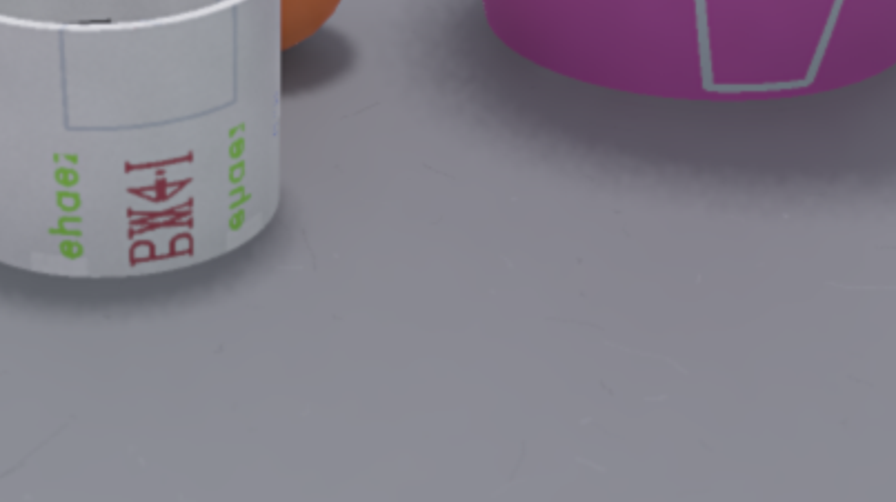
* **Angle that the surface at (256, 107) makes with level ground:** 89 deg
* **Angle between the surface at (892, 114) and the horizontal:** 0 deg
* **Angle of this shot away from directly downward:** 62 deg
